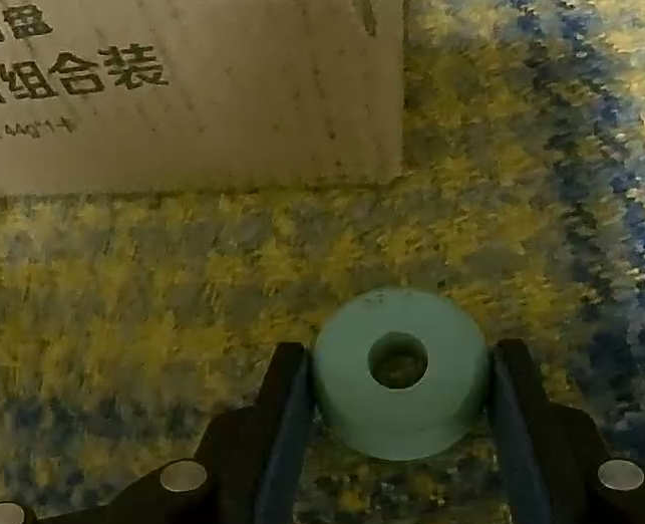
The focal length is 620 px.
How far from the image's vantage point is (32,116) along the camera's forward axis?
0.142m

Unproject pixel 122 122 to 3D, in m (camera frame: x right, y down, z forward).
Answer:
(-0.049, -0.032, 0.142)

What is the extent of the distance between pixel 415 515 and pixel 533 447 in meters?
0.048

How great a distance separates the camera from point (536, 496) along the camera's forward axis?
0.077 meters

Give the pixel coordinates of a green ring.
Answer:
[398, 387]

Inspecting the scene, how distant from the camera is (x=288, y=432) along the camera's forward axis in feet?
0.317

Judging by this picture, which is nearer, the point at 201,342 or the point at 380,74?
the point at 380,74

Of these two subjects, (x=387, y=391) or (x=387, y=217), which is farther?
(x=387, y=217)

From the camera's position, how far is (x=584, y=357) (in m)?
0.131

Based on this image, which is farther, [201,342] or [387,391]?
[201,342]

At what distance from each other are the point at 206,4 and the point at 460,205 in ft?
0.271

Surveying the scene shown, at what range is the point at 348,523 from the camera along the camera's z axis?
0.124m

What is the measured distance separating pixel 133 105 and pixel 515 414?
0.104 metres

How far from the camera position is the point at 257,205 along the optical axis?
167 millimetres

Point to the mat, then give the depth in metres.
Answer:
[641,131], 0.157 metres

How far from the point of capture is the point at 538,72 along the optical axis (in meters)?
0.174

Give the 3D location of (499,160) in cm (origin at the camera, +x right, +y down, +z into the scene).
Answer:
(4.7, -2.7, 16.1)

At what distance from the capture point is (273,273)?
0.514ft

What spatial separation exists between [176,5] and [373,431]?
87mm
